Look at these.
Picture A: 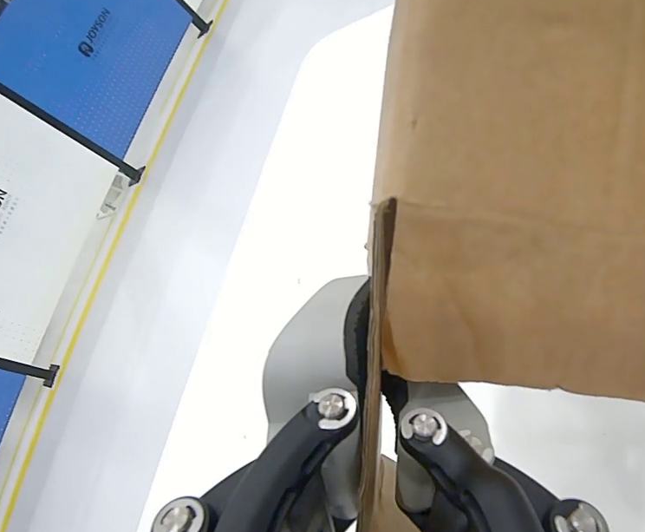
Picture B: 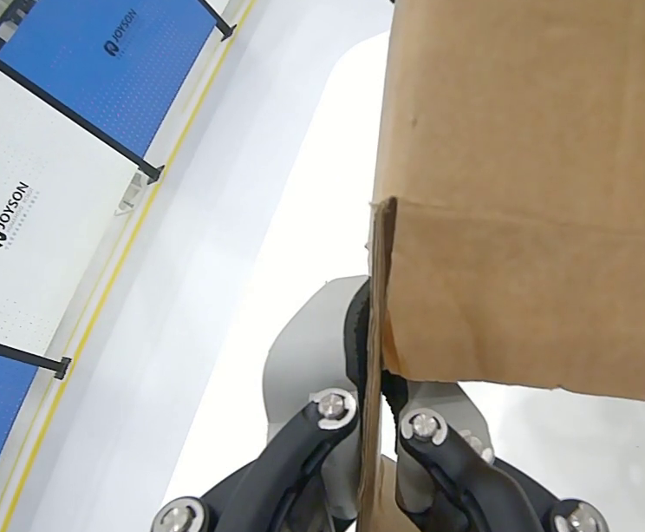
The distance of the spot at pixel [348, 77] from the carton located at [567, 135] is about 0.64 meters.
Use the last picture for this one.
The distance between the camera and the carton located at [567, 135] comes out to 0.08 meters.
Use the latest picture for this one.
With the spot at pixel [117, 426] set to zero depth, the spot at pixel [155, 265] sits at 0.50 meters.
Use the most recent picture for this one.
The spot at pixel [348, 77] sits 0.67 meters from the camera.
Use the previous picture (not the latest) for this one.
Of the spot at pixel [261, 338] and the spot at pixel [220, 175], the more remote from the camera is the spot at pixel [220, 175].
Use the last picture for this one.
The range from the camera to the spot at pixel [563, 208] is 0.08 meters.
